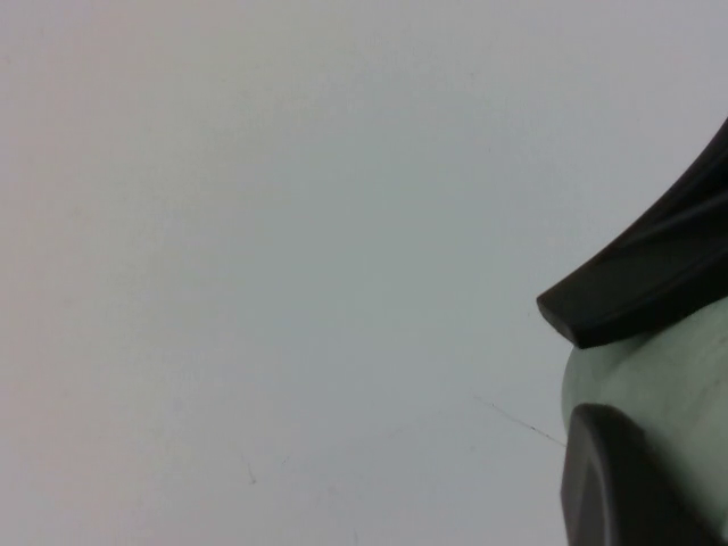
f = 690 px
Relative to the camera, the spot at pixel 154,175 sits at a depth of 44.4 cm.
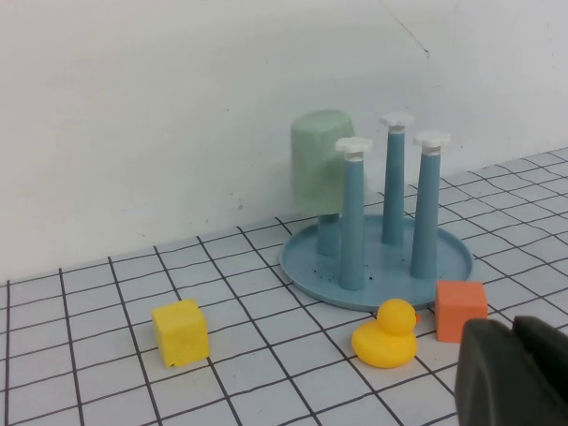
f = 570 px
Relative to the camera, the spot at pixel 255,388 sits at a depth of 40.9 cm.
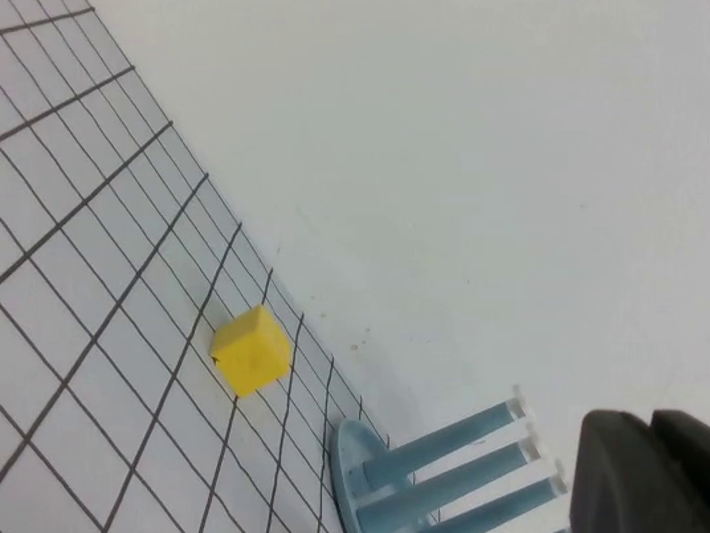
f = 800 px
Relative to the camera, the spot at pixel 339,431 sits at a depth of 60.0 cm.
